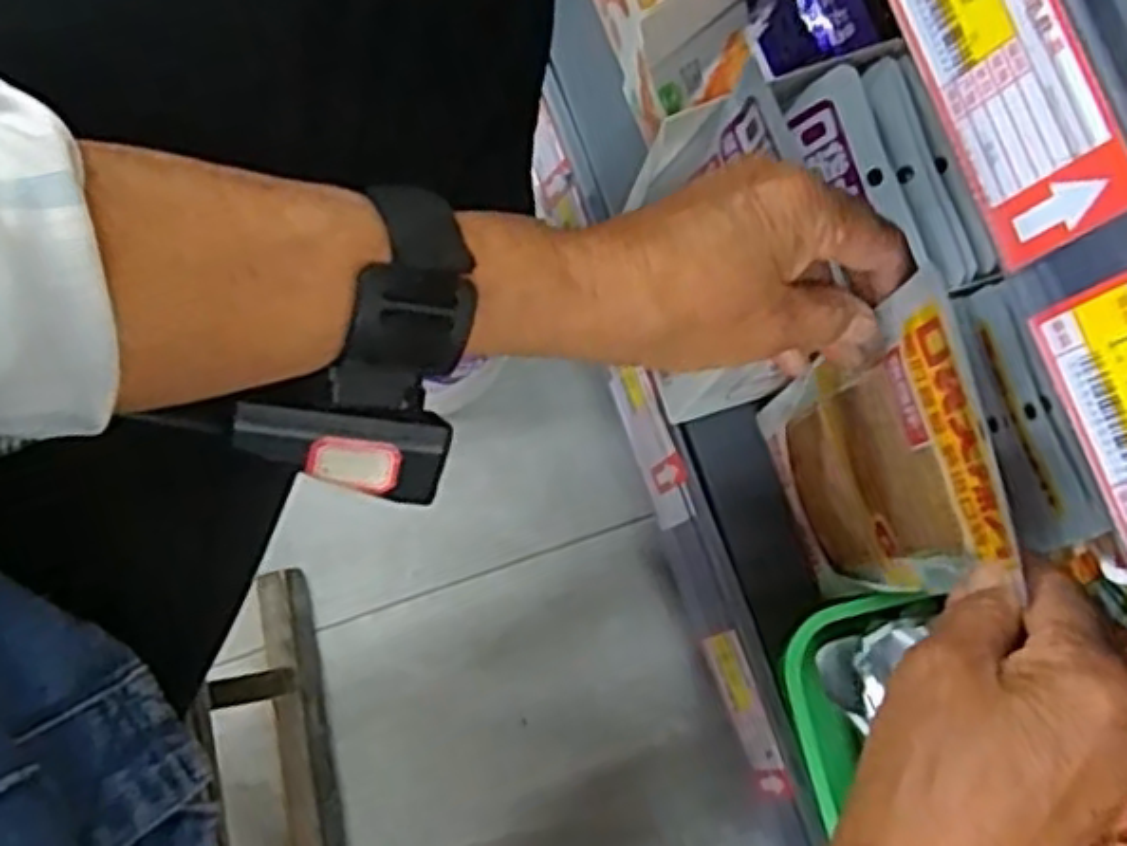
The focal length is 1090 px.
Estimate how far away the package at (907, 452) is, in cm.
46.6
